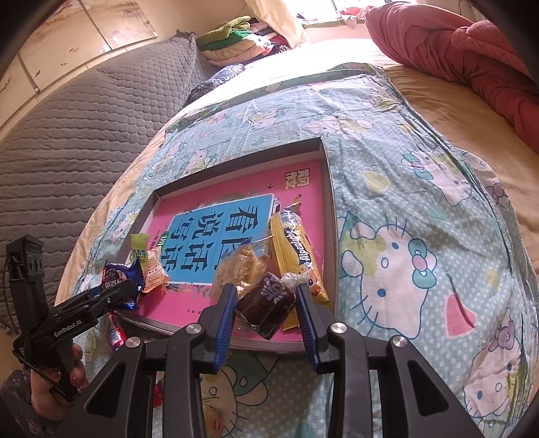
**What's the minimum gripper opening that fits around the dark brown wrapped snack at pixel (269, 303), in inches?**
1.1 in

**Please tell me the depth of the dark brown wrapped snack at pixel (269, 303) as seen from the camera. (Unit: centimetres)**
10.1 cm

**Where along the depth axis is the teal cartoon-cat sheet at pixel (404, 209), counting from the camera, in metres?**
0.164 m

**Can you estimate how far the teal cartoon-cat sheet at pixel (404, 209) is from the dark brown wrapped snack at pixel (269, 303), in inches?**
6.1 in

